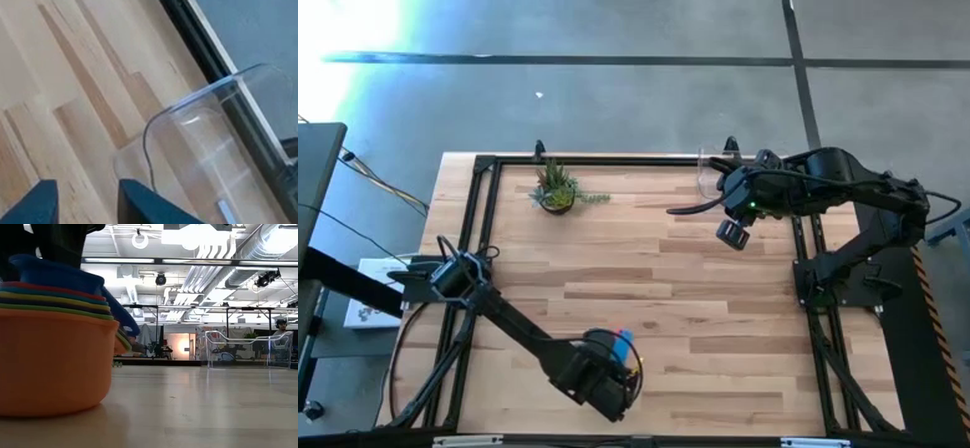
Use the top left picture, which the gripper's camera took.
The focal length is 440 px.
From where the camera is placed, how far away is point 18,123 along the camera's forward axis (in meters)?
0.440

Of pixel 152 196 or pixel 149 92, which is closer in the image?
pixel 152 196

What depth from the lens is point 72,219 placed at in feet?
1.444

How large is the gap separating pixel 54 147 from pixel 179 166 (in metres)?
0.141

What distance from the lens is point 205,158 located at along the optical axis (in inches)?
20.37

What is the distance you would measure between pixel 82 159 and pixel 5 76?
0.387 ft

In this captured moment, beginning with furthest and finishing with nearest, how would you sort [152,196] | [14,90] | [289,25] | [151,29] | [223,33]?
1. [289,25]
2. [223,33]
3. [151,29]
4. [14,90]
5. [152,196]

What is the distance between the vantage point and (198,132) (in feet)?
1.710

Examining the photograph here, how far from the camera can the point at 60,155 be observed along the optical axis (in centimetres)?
45.0

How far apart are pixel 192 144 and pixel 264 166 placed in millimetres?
88

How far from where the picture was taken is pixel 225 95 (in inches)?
21.18

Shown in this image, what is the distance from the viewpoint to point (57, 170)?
44.6 centimetres

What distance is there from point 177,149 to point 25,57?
196 millimetres

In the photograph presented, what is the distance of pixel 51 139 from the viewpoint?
45.1 centimetres

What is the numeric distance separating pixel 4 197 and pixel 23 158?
4.4cm

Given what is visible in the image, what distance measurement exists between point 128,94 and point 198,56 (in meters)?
0.101

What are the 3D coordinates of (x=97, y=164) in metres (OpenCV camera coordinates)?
(-0.056, 0.056, 0.464)

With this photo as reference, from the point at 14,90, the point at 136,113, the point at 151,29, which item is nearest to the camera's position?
the point at 14,90

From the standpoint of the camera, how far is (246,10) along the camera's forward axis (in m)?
1.715

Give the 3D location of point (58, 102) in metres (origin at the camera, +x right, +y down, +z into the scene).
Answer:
(-0.096, -0.010, 0.463)

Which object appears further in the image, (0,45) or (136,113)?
(136,113)

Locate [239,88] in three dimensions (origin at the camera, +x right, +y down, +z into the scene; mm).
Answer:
(99, -26, 539)

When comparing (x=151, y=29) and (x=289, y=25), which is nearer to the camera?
(x=151, y=29)
